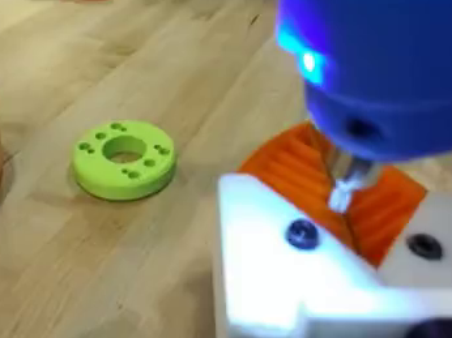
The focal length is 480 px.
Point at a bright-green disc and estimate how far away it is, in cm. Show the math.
Pixel: (123, 153)
Edge pixels: (72, 160), (175, 160)
Apparent size = 175 - 72 = 103 px
Real size ≈ 8.6 cm
Distance = focal length × real size / apparent size = 480 × 8.6 / 103 = 40.1 cm
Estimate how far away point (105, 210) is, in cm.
37.8
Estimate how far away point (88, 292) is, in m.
0.318
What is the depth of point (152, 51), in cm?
59.9
